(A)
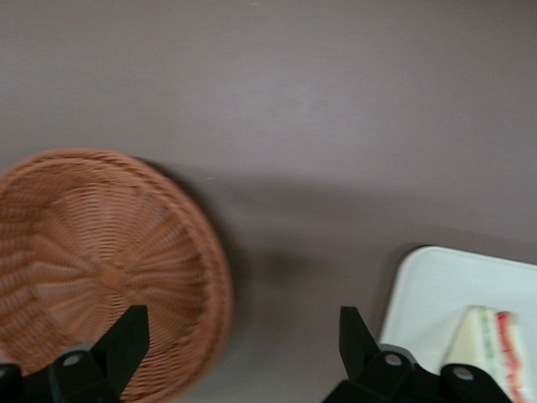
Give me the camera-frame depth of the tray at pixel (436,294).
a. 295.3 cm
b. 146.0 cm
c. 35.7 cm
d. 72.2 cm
c.
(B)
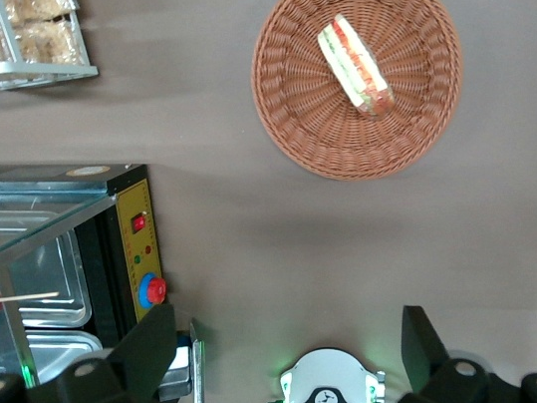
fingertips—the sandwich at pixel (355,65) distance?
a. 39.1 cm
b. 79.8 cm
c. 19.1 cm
a.
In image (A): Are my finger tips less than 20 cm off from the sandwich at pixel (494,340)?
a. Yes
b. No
b.
